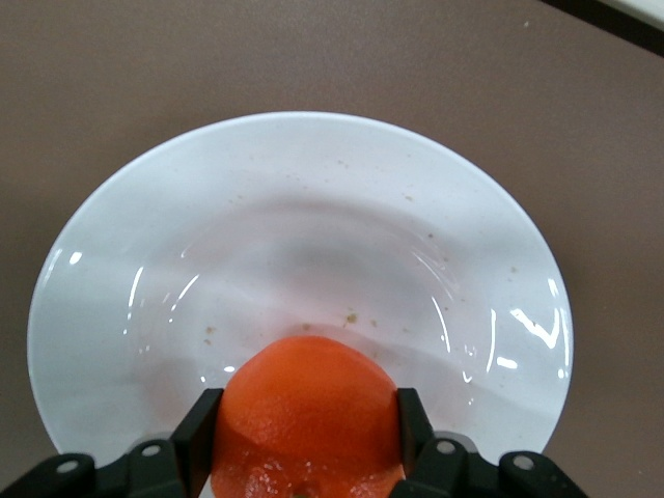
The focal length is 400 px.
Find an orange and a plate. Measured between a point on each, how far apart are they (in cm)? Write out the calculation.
Orange: pixel (307, 419), depth ≈ 12.6 cm
Plate: pixel (259, 228), depth ≈ 17.2 cm
Difference across the image ≈ 6.7 cm
Depth difference = 17.2 - 12.6 = 4.6 cm
Straight-line distance = sqrt(difference across the image^2 + depth difference^2) = sqrt(6.7^2 + 4.6^2) = 8.1 cm
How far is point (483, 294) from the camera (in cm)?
17.6
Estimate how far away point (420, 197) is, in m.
0.165
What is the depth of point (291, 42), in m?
0.158
